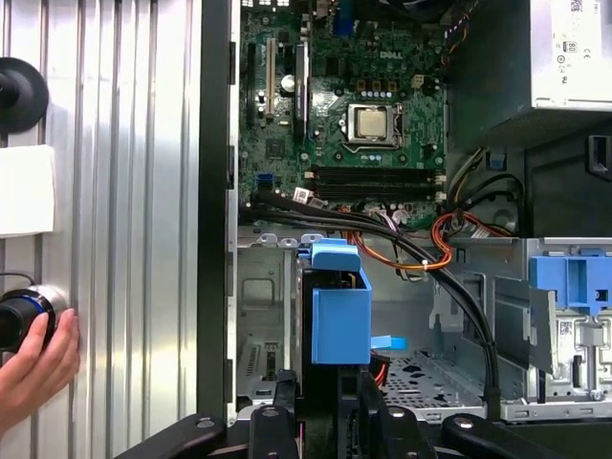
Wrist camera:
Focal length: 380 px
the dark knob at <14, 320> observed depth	37.0 cm
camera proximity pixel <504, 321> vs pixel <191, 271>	pixel <504, 321>
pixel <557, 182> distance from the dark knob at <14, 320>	57.7 cm
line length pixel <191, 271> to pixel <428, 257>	25.5 cm
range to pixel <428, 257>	35.8 cm
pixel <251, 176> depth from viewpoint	41.8 cm
